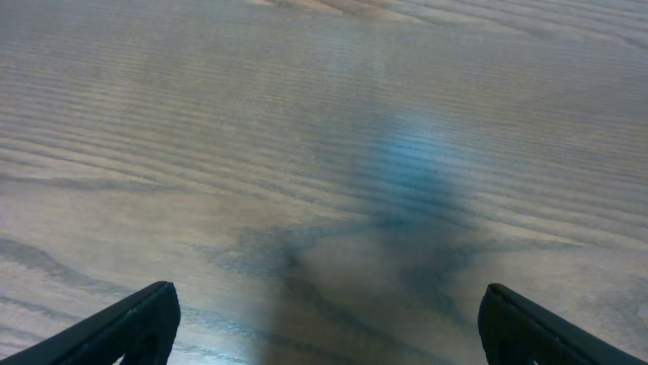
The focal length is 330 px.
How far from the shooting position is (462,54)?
265 millimetres

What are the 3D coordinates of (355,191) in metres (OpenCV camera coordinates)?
(0.019, 0.005, 0.213)

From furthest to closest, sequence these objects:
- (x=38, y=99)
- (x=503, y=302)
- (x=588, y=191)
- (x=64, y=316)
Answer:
(x=38, y=99) > (x=588, y=191) > (x=64, y=316) > (x=503, y=302)

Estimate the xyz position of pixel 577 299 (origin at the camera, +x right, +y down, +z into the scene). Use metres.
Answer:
(0.144, 0.067, 0.186)

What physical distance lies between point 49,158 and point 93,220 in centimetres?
6.1

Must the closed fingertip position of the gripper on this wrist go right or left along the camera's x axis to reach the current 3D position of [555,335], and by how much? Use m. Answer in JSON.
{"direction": "right", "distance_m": 0.047}

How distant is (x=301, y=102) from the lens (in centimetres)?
24.2

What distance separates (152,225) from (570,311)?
24.9 cm

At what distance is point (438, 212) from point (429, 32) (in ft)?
0.526

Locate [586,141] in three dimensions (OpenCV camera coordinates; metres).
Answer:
(0.185, -0.030, 0.232)

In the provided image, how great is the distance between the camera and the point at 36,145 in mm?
223

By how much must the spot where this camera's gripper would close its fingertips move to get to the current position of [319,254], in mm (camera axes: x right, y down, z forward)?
(-3, 9, 100)

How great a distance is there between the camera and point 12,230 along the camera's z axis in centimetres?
19.8

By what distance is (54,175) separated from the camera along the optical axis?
214 millimetres

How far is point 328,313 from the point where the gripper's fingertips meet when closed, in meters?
0.094

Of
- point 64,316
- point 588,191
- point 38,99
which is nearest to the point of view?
point 64,316

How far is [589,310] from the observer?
0.184 m

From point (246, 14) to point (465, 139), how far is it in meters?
0.208

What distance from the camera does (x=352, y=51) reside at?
0.264 m

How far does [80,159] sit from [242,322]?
156 millimetres

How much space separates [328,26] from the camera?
0.276 metres

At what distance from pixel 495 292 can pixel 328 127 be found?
0.167 meters

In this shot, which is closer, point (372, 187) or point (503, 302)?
point (503, 302)

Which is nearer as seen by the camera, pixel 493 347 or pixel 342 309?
pixel 493 347

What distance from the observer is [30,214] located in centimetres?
20.2

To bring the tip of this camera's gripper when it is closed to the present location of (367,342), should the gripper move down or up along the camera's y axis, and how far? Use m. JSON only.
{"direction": "down", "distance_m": 0.051}
